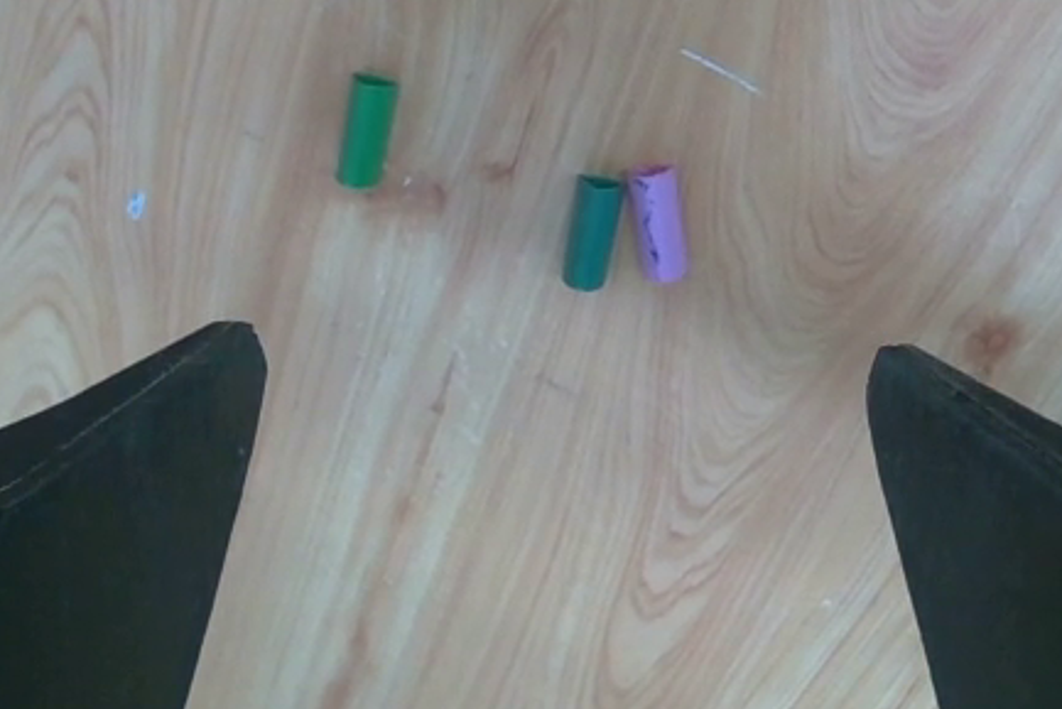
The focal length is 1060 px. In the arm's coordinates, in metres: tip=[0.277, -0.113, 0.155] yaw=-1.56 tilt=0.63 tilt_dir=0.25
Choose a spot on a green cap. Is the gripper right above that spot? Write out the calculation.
Green cap: at (594, 231)
Spot straight below the gripper: (658, 160)
Offset right in the image ≈ -0.016 m
Offset up in the image ≈ -0.020 m
Image right, in the arm's axes = (cos(yaw), sin(yaw)) = (cos(-1.56), sin(-1.56)) = (0.011, -1.000)
Image up, in the arm's axes = (-sin(yaw), cos(yaw)) = (1.000, 0.011)
Move = offset right * image right + offset up * image up = -0.016 * (0.011, -1.000) + (-0.020) * (1.000, 0.011) = (-0.020, 0.016) m
New position = tip + move = (0.277, -0.113) + (-0.020, 0.016) = (0.257, -0.097) m
Length of the move = sqrt((-0.020)^2 + 0.016^2) = 0.026 m
Lined up (within 0.02 m)? 0.026 >= 0.02, so no
